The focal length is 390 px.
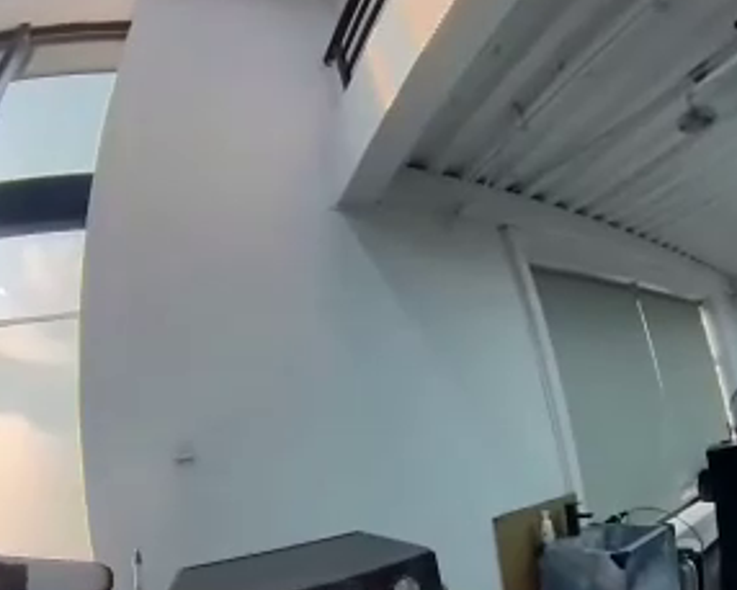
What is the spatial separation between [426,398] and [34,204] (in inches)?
87.82

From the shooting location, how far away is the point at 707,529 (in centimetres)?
224.8

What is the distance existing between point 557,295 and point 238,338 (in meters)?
2.396

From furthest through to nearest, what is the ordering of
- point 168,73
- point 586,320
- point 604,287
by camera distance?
point 604,287 → point 586,320 → point 168,73

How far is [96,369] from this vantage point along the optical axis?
1.271m

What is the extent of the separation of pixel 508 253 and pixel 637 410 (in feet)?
5.943

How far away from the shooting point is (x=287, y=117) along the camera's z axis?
225.4cm

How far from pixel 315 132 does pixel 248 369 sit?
1.462 metres

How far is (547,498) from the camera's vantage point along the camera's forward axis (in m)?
1.817

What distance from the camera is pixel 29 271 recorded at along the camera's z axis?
1.639 metres

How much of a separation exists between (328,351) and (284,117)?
1425mm

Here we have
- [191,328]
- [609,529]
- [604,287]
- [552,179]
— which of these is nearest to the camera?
[191,328]

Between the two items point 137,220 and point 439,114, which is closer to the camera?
point 137,220

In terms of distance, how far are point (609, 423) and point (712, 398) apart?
253.3 centimetres

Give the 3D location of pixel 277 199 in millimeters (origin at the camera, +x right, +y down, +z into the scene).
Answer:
(-442, -479, 1953)

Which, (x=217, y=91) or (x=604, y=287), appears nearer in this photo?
(x=217, y=91)

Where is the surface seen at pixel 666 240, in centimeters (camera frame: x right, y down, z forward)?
(289.1, -69.7, 343.6)

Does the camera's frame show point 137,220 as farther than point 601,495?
No

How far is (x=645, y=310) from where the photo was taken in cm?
352.1

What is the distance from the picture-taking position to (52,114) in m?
2.053

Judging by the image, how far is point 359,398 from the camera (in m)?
1.640

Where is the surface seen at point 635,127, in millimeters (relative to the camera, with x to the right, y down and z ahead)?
(1541, -1080, 2107)

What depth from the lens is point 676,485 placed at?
8.915 ft
